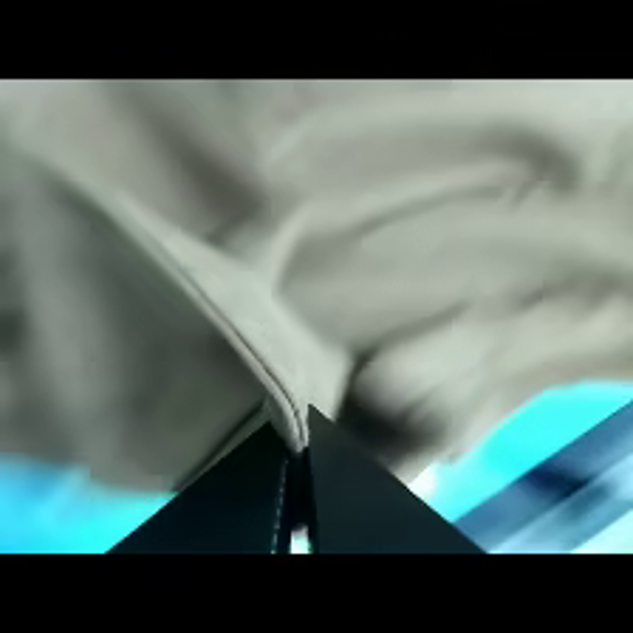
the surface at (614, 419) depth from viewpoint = 19.2 in
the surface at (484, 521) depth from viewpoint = 18.2 in
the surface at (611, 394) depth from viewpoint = 18.8 in
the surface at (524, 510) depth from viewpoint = 18.7 in
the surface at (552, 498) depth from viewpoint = 19.1 in
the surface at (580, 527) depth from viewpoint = 19.1 in
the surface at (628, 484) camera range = 19.6 in
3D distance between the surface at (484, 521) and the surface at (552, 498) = 2.3 in
